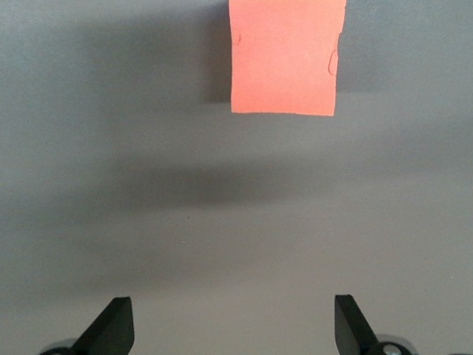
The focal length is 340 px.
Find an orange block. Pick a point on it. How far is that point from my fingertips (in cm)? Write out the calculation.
Where the fingertips would meet: pixel (234, 301), depth ≈ 16.4 cm
Orange block: pixel (285, 36), depth ≈ 19.1 cm
Forward = object depth − fingertip depth = 19.1 − 16.4 = 2.7 cm
Right of the fingertips ≈ 2.7 cm
Down from the fingertips ≈ -13.8 cm
Straight-line distance = √(forward² + right² + down²) = √(2.7² + 2.7² + (-13.8)²) = 14.3 cm
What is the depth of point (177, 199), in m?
0.29
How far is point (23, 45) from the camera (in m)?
0.24
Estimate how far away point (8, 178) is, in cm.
28.3
